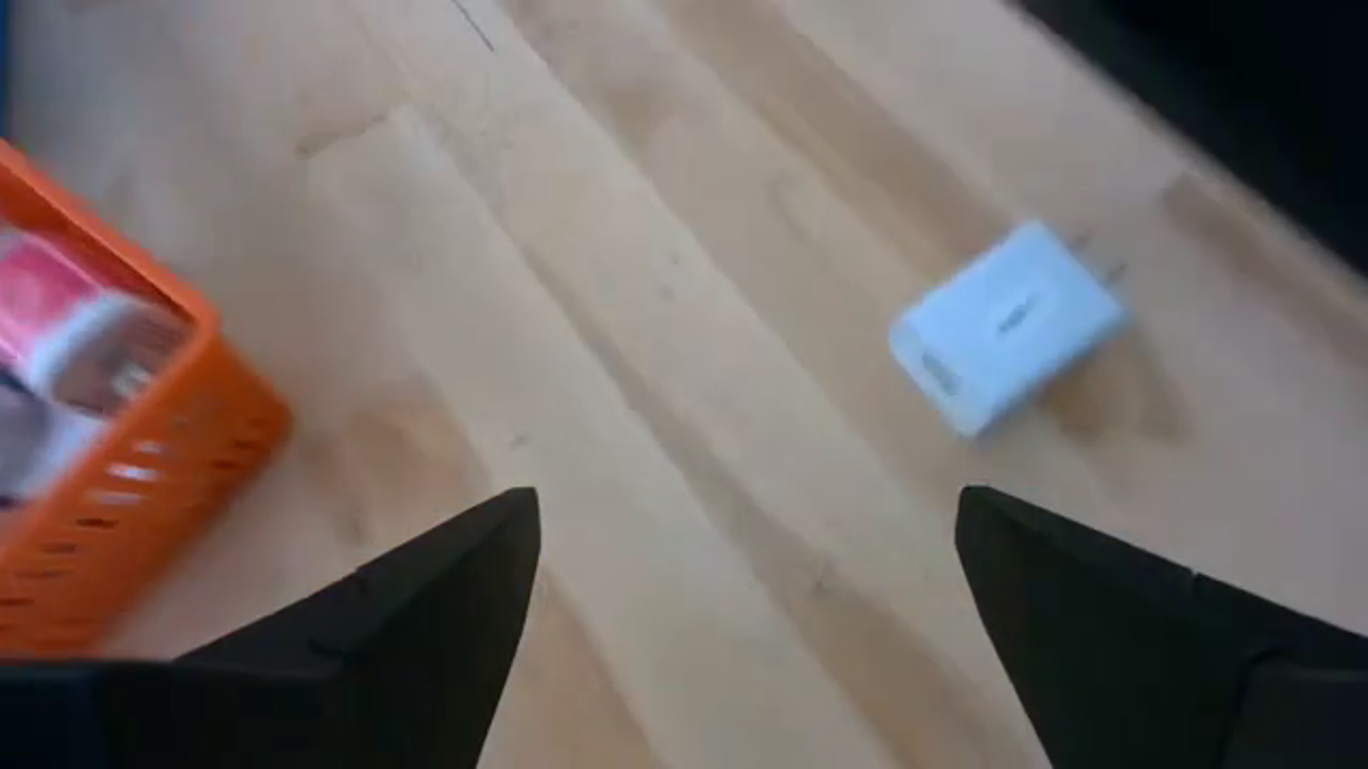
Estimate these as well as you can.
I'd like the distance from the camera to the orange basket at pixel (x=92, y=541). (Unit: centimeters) 15.3cm
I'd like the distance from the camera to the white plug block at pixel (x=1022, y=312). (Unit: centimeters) 17.0cm
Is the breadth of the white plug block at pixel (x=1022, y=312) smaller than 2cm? no
